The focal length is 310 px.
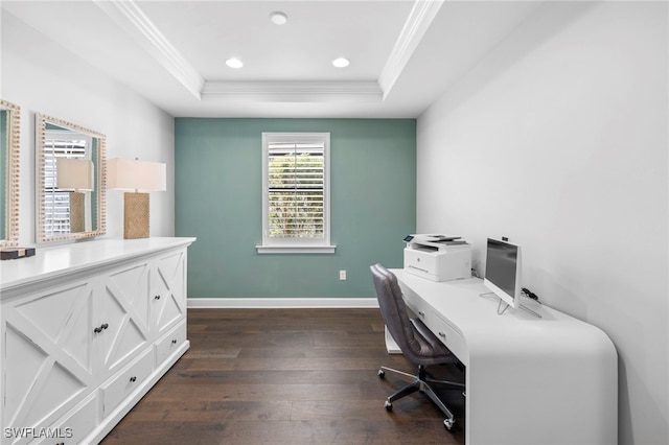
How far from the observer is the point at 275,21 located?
210 cm

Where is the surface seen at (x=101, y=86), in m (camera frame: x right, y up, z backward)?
(-1.86, 1.09, -2.46)

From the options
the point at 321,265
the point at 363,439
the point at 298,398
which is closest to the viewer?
the point at 363,439

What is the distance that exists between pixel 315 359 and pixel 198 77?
9.19 feet

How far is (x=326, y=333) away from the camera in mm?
3025

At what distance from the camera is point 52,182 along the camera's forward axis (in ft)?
6.52

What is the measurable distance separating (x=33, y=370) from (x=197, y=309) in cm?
252

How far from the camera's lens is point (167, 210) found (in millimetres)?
3531

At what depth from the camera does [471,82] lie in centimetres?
242

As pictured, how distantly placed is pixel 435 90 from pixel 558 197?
5.62 ft

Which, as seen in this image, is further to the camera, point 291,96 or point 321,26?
point 291,96

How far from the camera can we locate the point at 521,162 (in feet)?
6.15

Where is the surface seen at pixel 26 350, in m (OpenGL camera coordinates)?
(-1.25, -0.52, -1.24)

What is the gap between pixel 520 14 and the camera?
1761 mm

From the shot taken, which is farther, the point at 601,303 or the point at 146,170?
the point at 146,170

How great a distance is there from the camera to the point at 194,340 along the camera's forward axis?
2891mm

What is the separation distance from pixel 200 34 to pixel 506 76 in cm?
217

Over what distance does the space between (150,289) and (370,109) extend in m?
2.70

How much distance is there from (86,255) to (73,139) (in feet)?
3.30

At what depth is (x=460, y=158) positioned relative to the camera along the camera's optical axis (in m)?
2.65

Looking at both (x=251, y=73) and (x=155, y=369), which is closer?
(x=155, y=369)

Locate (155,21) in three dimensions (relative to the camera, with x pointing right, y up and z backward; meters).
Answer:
(-1.22, 1.37, -2.09)

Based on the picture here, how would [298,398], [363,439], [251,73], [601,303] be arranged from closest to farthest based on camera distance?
[601,303] → [363,439] → [298,398] → [251,73]
